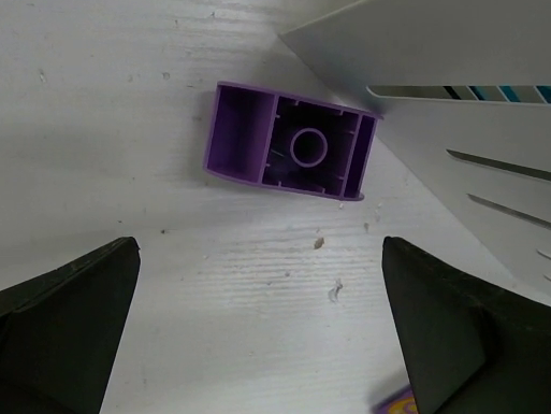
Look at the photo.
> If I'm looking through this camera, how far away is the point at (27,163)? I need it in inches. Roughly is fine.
6 in
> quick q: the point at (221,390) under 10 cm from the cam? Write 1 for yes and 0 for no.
0
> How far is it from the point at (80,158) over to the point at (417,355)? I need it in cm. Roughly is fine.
14 cm
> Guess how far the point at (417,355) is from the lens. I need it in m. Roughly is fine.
0.12 m
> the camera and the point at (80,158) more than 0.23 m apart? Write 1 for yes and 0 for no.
0
